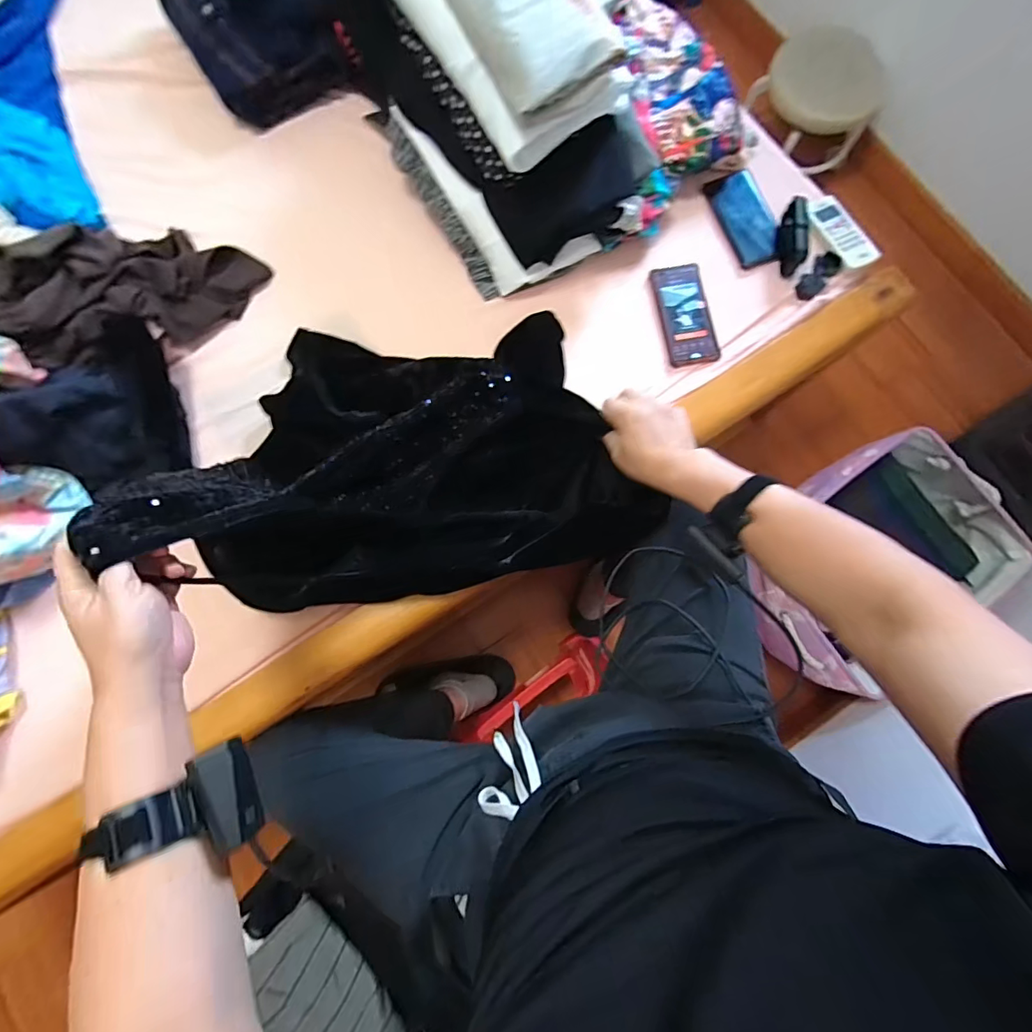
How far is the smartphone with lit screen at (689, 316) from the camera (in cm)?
73.8
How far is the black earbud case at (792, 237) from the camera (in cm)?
73.5
